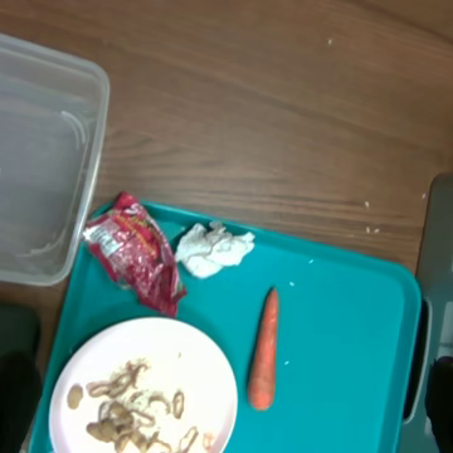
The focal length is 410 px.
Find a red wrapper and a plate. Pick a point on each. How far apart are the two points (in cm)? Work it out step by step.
Red wrapper: at (127, 244), depth ≈ 41.1 cm
Plate: at (161, 344), depth ≈ 42.7 cm
Gap in the image plane ≈ 10.9 cm
Depth gap = 42.7 - 41.1 = 1.6 cm
Total distance = √(gap in the image plane² + depth gap²) = √(10.9² + 1.6²) = 11.0 cm
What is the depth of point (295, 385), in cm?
47.5
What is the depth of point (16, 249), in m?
0.401
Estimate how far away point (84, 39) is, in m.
0.432
